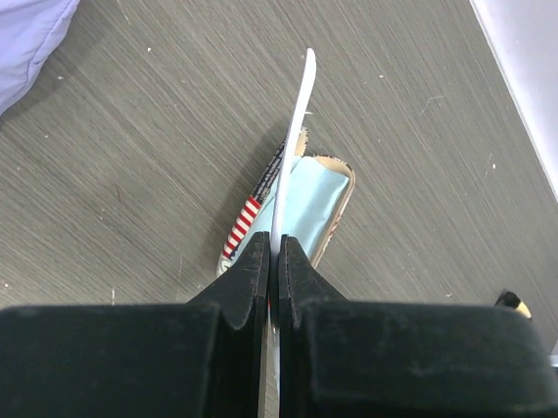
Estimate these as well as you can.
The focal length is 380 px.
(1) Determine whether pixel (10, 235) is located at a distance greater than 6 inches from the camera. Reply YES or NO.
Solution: YES.
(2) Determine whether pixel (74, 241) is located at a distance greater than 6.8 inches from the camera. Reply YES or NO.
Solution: YES.
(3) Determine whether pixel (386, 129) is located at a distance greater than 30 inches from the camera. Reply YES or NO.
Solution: NO.
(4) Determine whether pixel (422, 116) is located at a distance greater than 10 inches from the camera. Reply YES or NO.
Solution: YES.
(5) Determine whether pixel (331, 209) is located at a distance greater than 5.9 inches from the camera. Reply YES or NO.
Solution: YES.
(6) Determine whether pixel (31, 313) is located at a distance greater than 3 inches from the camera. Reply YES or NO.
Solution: NO.
